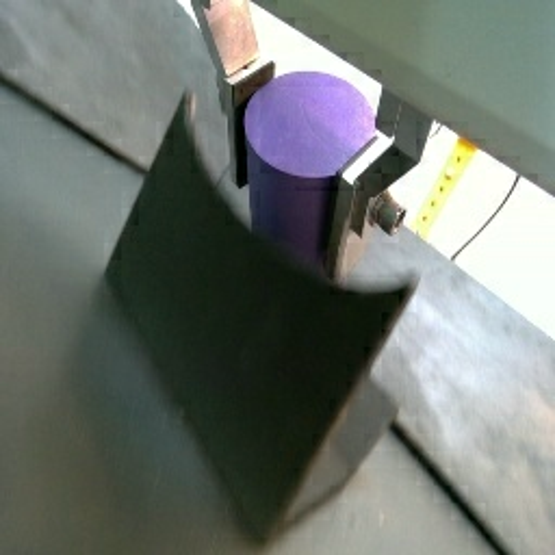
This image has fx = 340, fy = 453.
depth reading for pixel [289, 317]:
108 mm
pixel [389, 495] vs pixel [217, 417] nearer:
pixel [217, 417]
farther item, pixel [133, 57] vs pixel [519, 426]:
pixel [133, 57]
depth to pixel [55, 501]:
72 mm
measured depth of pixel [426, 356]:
331 mm
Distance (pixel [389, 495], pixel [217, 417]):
127 mm
